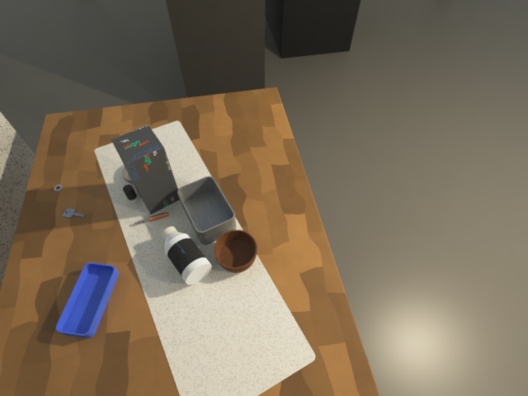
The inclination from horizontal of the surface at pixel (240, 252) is 0°.
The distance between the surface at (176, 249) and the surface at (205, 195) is 16.9 cm.
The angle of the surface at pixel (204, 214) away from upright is 90°.
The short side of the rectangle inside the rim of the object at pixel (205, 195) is 7.7 cm.
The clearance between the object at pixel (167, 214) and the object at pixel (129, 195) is 6.4 cm.
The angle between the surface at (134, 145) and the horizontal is 0°.
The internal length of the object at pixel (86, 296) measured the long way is 12.4 cm.
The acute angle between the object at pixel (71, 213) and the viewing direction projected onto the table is 77°.
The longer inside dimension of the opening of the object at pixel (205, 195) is 11.9 cm.
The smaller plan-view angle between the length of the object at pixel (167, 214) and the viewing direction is 70°.
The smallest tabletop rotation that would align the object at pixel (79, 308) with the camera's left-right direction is 82°.
